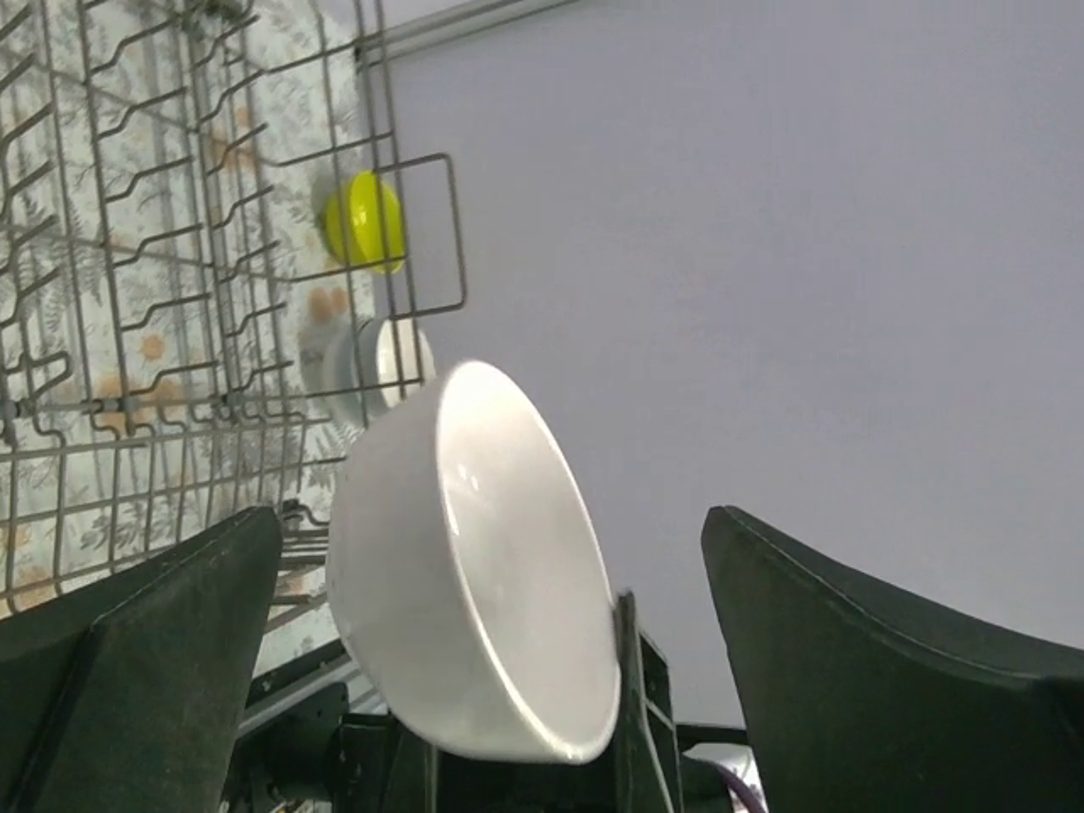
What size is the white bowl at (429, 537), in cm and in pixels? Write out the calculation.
Physical span ≈ 9.0 cm
Edges: (408, 398), (523, 761)
Span in pixels = sqrt((523 - 408)^2 + (761 - 398)^2) = 381 px
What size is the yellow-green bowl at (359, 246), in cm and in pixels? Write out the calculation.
Physical span ≈ 10.0 cm
Edges: (364, 171), (364, 263)
Span in pixels = 263 - 171 = 92 px
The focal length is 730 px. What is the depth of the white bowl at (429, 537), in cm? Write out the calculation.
Depth = focal length * physical span / span in pixels = 730 * 9.0 / 381 = 17.2 cm
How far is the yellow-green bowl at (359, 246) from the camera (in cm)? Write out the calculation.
Depth = focal length * physical span / span in pixels = 730 * 10.0 / 92 = 79.3 cm
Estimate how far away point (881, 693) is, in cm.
7.9
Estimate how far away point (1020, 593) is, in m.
0.721
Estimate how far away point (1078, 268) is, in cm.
69.6
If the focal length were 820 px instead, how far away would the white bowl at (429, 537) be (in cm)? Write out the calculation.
Depth = focal length * physical span / span in pixels = 820 * 9.0 / 381 = 19.4 cm
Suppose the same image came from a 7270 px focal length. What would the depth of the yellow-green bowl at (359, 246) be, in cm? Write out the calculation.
Depth = focal length * physical span / span in pixels = 7270 * 10.0 / 92 = 790.2 cm
